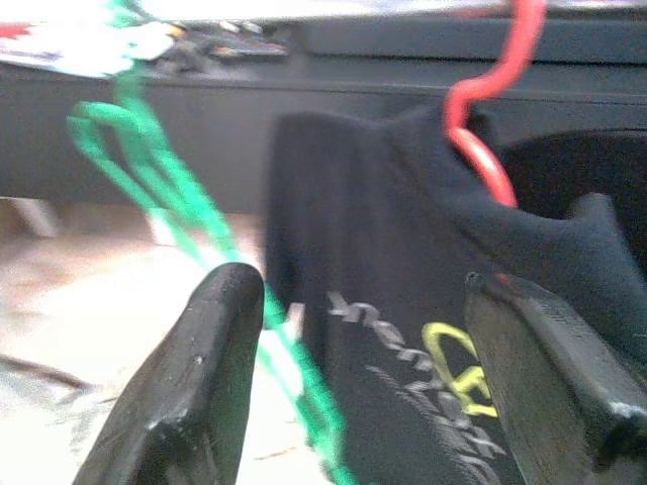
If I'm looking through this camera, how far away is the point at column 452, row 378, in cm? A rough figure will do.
26 centimetres.
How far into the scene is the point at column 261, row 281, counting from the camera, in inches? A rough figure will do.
4 inches.
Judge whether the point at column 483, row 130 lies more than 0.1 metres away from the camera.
Yes.
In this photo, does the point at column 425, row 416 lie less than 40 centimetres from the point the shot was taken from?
Yes.
